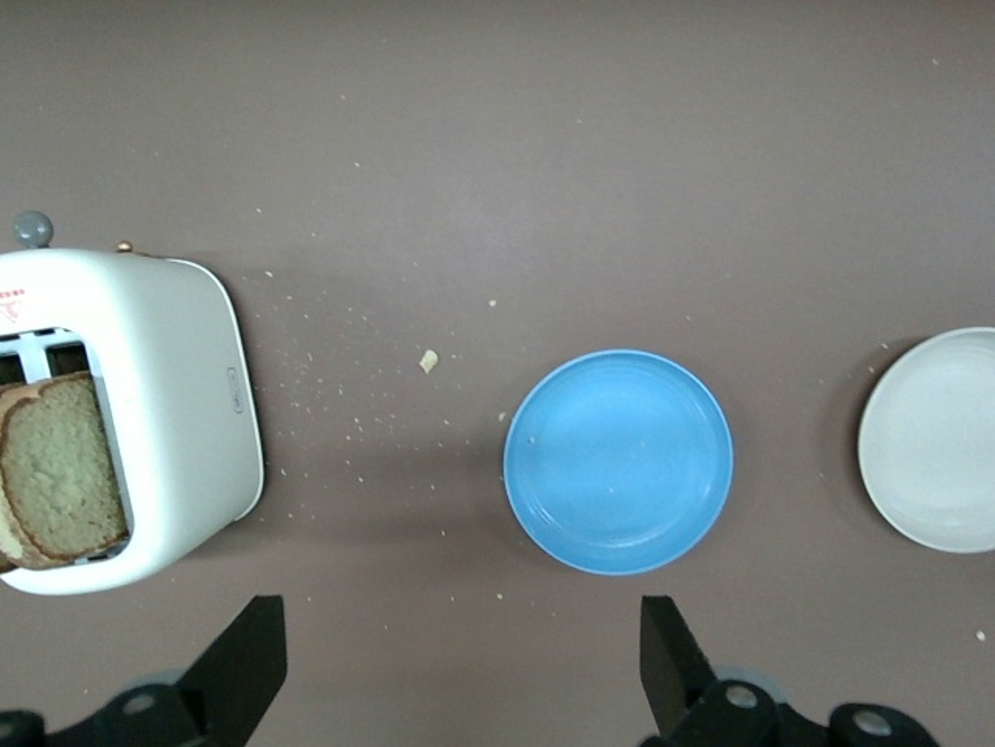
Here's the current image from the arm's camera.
<question>To get the toaster near <150, 322> closer to the gripper, should someone slide it right or left in the camera image?</question>
<answer>right</answer>
<question>If a printed copy of the photo were rotated by 180 degrees twice, where would the slice near <59, 497> be, left or right?</question>
<answer>left</answer>
